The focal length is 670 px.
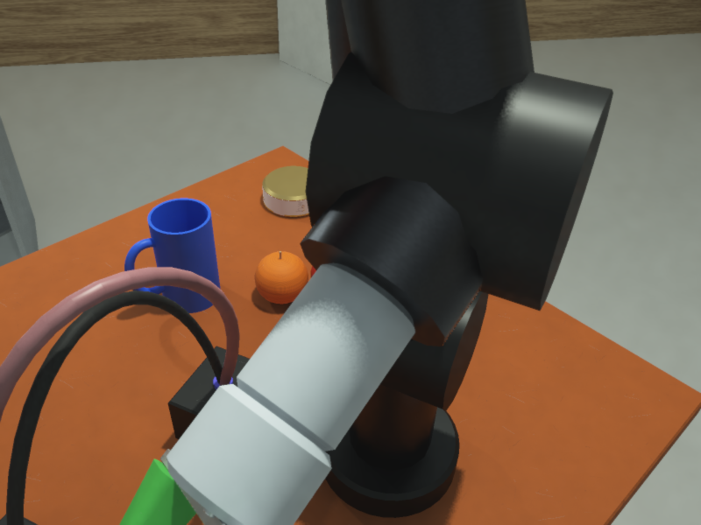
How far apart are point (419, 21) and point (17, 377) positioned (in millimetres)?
240

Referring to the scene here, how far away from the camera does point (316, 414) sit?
24.6cm

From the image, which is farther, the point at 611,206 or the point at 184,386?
the point at 611,206

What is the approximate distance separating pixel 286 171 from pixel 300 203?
0.229ft

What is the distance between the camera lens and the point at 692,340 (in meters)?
1.853

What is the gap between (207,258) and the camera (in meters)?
0.730

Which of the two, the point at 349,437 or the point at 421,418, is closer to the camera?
the point at 421,418

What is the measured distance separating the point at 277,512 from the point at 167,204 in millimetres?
549

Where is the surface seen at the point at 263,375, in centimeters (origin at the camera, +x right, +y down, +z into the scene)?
(-3.3, 4.3, 25.0)

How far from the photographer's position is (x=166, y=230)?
0.753 m

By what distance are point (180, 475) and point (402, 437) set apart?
0.331m

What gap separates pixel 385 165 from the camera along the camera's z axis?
26.1 cm

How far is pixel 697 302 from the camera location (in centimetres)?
197.7

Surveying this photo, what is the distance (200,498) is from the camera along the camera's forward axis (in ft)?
0.764

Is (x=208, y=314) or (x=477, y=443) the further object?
(x=208, y=314)

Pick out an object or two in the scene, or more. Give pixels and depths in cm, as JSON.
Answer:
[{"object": "can", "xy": [286, 192], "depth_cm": 89.7}, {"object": "mug", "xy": [180, 248], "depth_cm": 70.2}]

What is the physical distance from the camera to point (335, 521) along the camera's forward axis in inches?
22.55

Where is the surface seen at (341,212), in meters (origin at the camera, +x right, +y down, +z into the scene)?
(-0.004, -0.020, 0.265)
